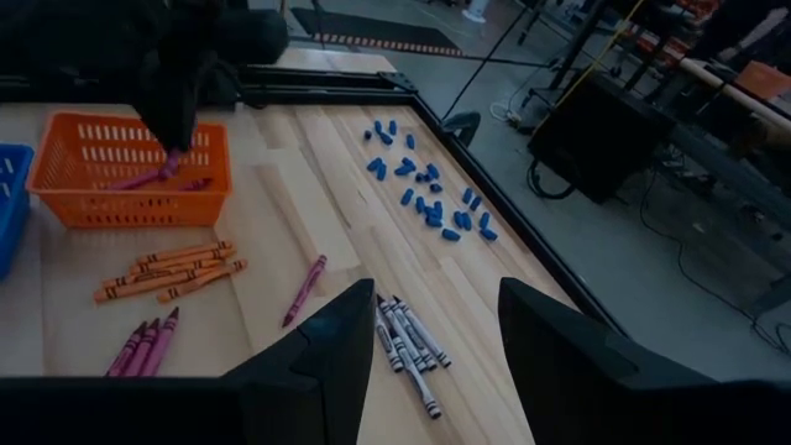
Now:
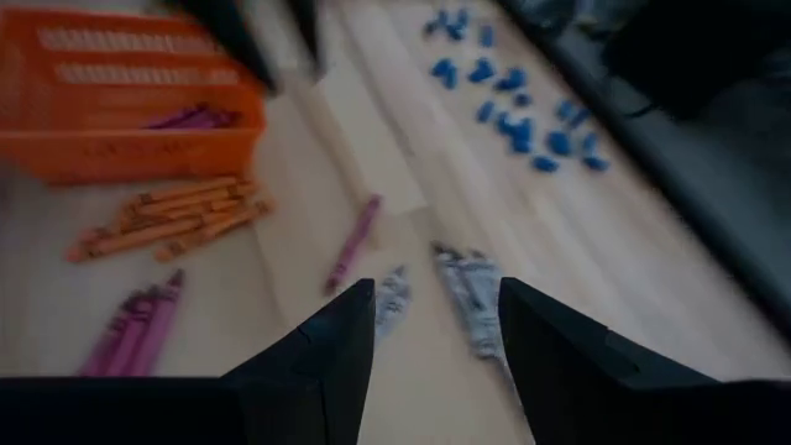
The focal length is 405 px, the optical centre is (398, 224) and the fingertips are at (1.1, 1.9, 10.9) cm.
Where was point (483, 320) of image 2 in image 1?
[398, 344]
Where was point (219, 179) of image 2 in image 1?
[201, 238]
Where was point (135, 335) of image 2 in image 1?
[144, 352]
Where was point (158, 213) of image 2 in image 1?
[162, 268]
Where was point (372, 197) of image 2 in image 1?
[319, 257]
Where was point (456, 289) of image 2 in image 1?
[379, 323]
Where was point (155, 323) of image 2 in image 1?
[158, 344]
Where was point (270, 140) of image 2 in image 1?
[238, 207]
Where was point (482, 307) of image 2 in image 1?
[398, 335]
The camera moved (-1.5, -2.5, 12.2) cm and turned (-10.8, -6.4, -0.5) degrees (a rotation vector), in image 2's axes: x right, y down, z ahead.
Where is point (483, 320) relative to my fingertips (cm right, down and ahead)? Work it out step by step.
Same point in image 1: (398, 344)
Lens distortion: small
With the camera's turn undone = (398, 344) rotated by (10.8, 6.4, 0.5) degrees = (442, 265)
Disparity in y = 265 − 320 = -55 px
Pixels from centre = 265 − 224 = 41 px
Depth = (focal length × move down − pixels from centre × move ahead) / disparity = (405 × (-2.5) − 41 × 12.2) / (-55) = (-1012.5 − 500.2) / (-55) = -1512.7 / (-55) = 27.5 cm
Right of the camera = (x − centre x) × depth / focal length = (483 − 398) × 27.5 / 405 = 5.8 cm
Down from the camera = (y − centre y) × depth / focal length = (320 − 224) × 27.5 / 405 = 6.5 cm
From the fingertips = (right, down, depth) − fingertips = (5.8, 6.5, 27.5) − (1.1, 1.9, 10.9) = (4.7, 4.6, 16.6) cm
If I closed now, would that point be between the fingertips? no
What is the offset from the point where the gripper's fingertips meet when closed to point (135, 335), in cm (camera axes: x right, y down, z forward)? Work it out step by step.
Same point in image 1: (144, 352)
Lens distortion: small
With the camera's turn undone = (144, 352) rotated by (10.8, 6.4, 0.5) degrees = (211, 265)
Disparity in x = 211 − 135 = 76 px
Pixels from centre = 211 − 398 = -187 px
Depth = (focal length × move right − pixels from centre × move ahead) / disparity = (405 × (-1.5) − (-187) × 12.2) / 76 = (-607.5 − (-2281.4)) / 76 = 1673.9 / 76 = 22.0 cm
Right of the camera ≈ -14.5 cm
Down from the camera ≈ 6.1 cm
From the fingertips = (right, down, depth) − fingertips = (-14.5, 6.1, 22.0) − (1.1, 1.9, 10.9) = (-15.6, 4.2, 11.1) cm
If I closed now, would that point be between the fingertips? no
